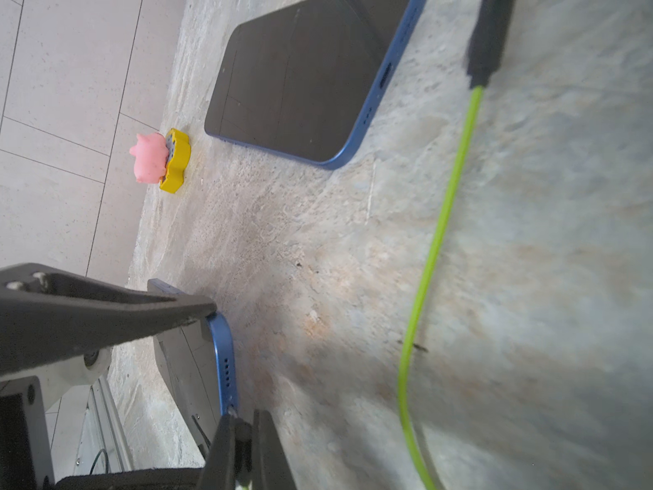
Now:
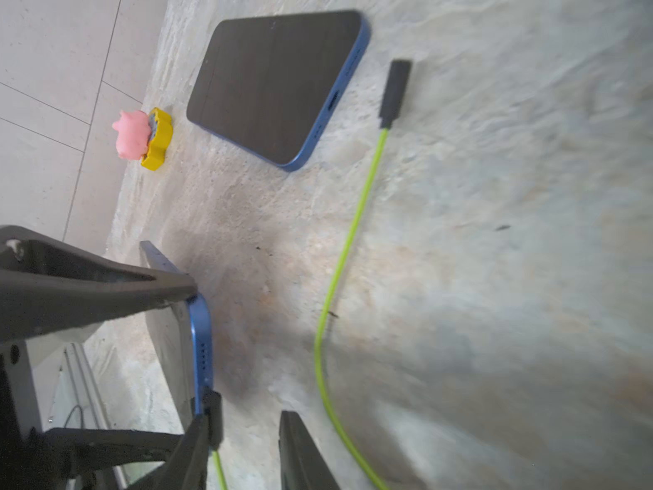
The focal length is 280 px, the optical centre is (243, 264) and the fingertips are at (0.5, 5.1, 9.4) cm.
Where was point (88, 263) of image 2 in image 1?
[109, 291]
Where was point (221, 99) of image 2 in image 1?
[242, 103]
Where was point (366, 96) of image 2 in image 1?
[432, 61]
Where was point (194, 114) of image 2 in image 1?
[212, 128]
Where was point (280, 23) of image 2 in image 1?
[305, 9]
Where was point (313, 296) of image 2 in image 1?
[383, 322]
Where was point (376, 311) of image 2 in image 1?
[492, 341]
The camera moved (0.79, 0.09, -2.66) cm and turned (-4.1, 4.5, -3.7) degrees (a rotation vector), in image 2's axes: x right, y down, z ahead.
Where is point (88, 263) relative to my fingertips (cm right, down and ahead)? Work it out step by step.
Match in image 1: (109, 291)
Lens distortion: small
Without the rotation = (109, 291) rotated by (4.1, -4.5, 3.7) degrees = (80, 262)
Disparity in x = 80 - 88 = -8 px, too small to triangulate
Depth by eye ≈ 11.1 cm
Right of the camera = (x - centre x) × depth / focal length = (88 - 243) × 11.1 / 280 = -6.1 cm
Down from the camera = (y - centre y) × depth / focal length = (263 - 264) × 11.1 / 280 = 0.0 cm
Offset = (right, down, depth) - fingertips = (-6.1, 0.0, 11.1) - (0.5, 5.1, 9.4) = (-6.6, -5.1, 1.7) cm
Between the fingers? no
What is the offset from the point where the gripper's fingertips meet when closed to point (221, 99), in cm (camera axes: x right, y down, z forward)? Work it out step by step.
Match in image 1: (242, 103)
Lens distortion: small
Without the rotation = (242, 103) rotated by (4.1, -4.5, 3.7) degrees = (231, 74)
Disparity in y = 74 - 99 = -25 px
Pixels from centre = 74 - 264 = -190 px
Depth = (focal length × move down - pixels from centre × move ahead) / disparity = (280 × 0.09 - (-190) × (-2.66)) / (-25) = (25.2 - 505.4) / (-25) = -480.2 / (-25) = 19.2 cm
Right of the camera ≈ -1.5 cm
Down from the camera ≈ -10.6 cm
Offset = (right, down, depth) - fingertips = (-1.5, -10.6, 19.2) - (0.5, 5.1, 9.4) = (-2.0, -15.7, 9.8) cm
Between the fingers? no
